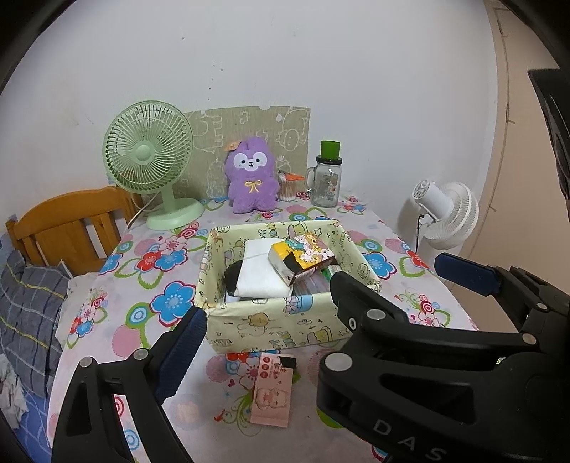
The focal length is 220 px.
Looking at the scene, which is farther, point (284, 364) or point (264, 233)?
point (264, 233)

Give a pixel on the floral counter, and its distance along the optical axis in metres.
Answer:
[142, 306], 0.297 metres

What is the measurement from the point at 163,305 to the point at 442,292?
498 millimetres

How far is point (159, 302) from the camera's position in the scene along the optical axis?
308mm

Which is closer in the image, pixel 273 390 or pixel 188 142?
pixel 273 390

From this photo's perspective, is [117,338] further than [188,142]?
No

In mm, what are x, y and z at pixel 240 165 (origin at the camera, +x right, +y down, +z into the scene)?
(-124, -223, 545)

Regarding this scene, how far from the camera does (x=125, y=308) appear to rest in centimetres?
28.7

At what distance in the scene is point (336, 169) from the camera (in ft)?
1.825

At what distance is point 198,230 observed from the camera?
497 mm

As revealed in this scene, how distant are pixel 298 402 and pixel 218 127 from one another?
67.0 cm

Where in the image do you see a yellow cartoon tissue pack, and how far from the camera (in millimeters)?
(302,256), 269 millimeters

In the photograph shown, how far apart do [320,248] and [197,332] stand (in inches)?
8.39

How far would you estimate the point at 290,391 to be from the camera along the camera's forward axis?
205 mm

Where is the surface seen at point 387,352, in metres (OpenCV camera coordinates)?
(0.032, 0.033, 0.059)

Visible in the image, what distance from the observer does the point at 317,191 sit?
59.1cm

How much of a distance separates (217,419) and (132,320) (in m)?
0.207

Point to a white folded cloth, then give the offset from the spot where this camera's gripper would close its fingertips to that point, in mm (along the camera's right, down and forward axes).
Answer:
[258, 274], offset (-36, -3, 142)

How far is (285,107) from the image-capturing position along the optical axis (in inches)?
21.99

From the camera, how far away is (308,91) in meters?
0.538

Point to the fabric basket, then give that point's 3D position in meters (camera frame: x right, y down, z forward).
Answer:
(285,324), at (-0.002, 0.078, 0.218)
